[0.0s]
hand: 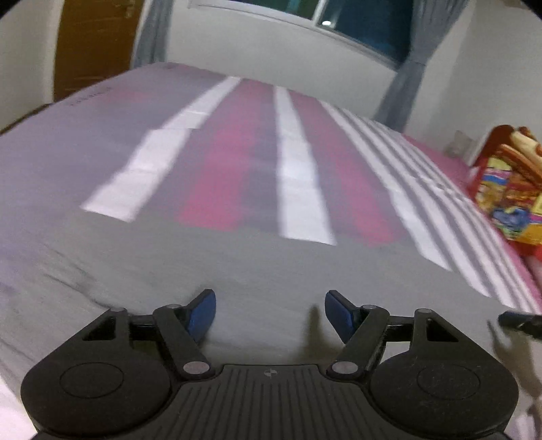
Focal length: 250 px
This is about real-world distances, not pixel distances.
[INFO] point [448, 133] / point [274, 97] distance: 1612 mm
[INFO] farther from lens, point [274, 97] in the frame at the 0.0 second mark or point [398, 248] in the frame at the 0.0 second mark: point [274, 97] in the frame at the 0.0 second mark
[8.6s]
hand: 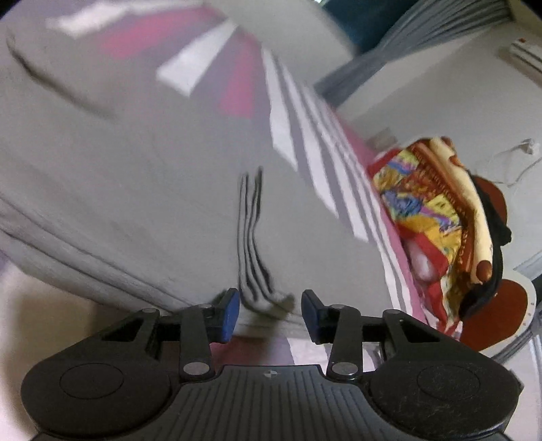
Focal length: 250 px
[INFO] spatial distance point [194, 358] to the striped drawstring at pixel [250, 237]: 137 mm
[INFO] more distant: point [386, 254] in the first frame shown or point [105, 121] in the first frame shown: point [105, 121] in the first frame shown
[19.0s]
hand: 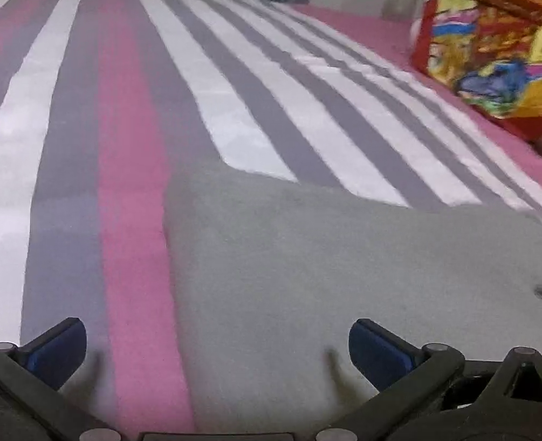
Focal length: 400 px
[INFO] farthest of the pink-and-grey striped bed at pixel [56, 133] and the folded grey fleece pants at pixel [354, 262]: the pink-and-grey striped bed
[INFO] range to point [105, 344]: 159 mm
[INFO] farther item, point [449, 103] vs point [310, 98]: point [449, 103]
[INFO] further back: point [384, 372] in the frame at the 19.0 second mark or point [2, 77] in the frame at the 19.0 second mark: point [2, 77] in the frame at the 19.0 second mark
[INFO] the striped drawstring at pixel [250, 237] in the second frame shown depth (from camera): 199 mm
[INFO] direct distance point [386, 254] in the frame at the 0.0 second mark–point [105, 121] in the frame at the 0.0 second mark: 446 mm
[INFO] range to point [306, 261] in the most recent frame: 216 mm
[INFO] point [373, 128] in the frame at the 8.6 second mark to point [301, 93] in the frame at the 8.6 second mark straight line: 1346 mm
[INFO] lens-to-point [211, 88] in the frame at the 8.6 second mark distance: 311 mm
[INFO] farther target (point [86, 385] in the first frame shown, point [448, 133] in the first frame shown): point [448, 133] in the first frame shown
